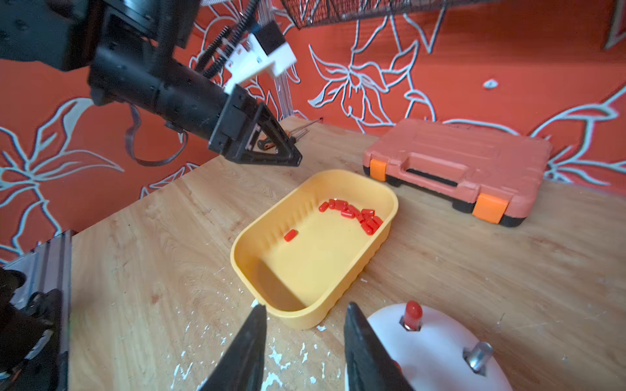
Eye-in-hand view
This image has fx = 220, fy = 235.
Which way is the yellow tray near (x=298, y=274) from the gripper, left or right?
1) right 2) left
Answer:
2
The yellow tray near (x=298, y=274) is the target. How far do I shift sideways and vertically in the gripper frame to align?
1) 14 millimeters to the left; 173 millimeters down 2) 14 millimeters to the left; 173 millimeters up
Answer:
1
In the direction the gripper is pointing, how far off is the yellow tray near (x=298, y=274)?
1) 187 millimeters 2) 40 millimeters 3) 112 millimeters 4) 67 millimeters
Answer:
1
